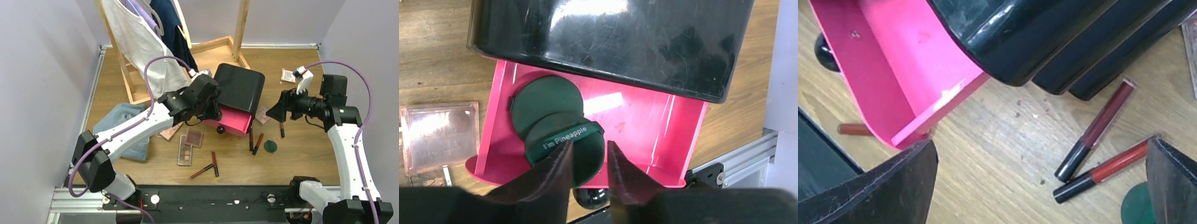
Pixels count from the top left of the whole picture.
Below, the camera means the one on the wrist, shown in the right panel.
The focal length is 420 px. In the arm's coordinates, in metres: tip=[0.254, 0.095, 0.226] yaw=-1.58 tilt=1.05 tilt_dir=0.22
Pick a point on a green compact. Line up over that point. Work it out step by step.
Green compact: pixel (1139, 214)
Where the gripper would land: (1146, 147)
Error right in the picture ~ -0.008 m
Error up in the picture ~ -0.054 m
Picture right, in the arm's axes = (cos(yaw), sin(yaw)) = (cos(-1.58), sin(-1.58)) = (-0.009, -1.000)
Picture up, in the arm's axes = (-sin(yaw), cos(yaw)) = (1.000, -0.009)
Move = error right * picture right + error up * picture up = -0.008 * (-0.009, -1.000) + (-0.054) * (1.000, -0.009) = (-0.054, 0.008) m
Goal = tip + move = (0.254, 0.095) + (-0.054, 0.008) = (0.200, 0.103) m
Length of the move = sqrt((-0.054)**2 + 0.008**2) = 0.055 m
Already lined up (within 0.02 m)? 0.055 >= 0.02, so no
